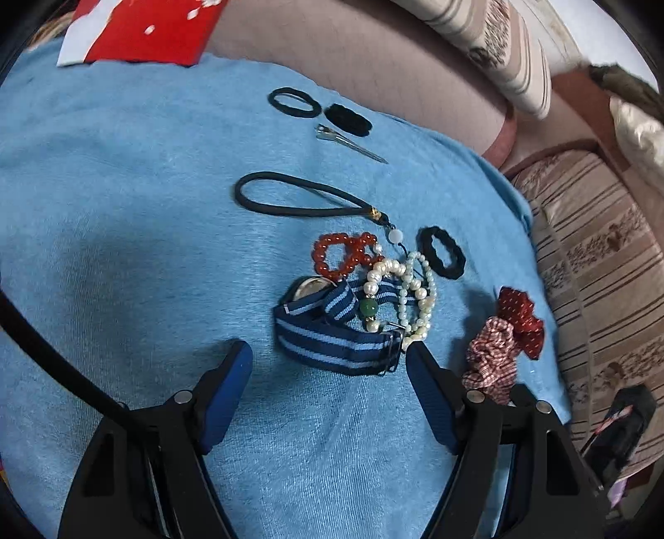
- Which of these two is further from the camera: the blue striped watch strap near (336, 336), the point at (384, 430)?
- The point at (384, 430) is farther.
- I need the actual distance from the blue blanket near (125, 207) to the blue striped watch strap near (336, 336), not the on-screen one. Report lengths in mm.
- They're about 137 mm apart.
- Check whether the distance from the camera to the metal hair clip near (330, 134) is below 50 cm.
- yes
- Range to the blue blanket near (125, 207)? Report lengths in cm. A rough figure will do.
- Its depth is about 11 cm.
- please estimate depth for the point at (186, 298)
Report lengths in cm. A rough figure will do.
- About 11 cm from the camera.
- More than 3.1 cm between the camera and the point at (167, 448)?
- yes
